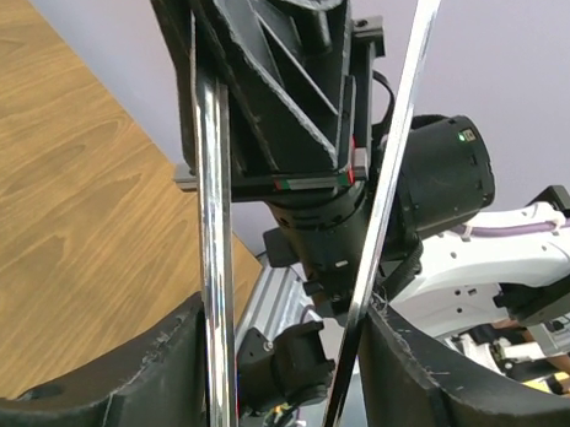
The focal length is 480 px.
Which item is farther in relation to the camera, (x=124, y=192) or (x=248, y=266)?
(x=248, y=266)

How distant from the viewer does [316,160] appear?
175 millimetres

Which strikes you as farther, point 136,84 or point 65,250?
point 136,84

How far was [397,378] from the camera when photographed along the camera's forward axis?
93mm

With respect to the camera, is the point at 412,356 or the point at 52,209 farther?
the point at 52,209

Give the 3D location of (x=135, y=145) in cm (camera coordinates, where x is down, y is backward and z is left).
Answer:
(-10.0, -71.7, 22.0)

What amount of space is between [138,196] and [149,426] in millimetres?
606

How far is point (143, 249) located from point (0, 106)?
0.747ft

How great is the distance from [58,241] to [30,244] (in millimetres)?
34

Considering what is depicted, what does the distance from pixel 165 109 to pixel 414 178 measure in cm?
59.8

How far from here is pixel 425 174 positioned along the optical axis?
0.263 m

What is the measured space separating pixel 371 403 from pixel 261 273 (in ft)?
2.274

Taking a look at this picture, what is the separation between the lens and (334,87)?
0.180 m

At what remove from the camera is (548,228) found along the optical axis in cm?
38.3

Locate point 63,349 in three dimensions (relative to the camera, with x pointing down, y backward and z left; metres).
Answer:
(0.130, -0.451, 0.213)

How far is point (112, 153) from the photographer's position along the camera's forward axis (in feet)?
2.171

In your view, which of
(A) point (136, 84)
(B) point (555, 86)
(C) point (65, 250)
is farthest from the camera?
(A) point (136, 84)

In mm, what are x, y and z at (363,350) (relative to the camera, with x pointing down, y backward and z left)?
(40, -137, -23)

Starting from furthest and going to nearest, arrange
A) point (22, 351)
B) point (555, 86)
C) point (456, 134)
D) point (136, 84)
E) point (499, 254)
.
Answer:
point (136, 84) → point (555, 86) → point (22, 351) → point (499, 254) → point (456, 134)

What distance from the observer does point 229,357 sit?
12.1 cm

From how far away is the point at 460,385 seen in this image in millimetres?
75

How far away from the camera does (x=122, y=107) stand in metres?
0.737

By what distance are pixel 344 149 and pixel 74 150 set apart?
509mm
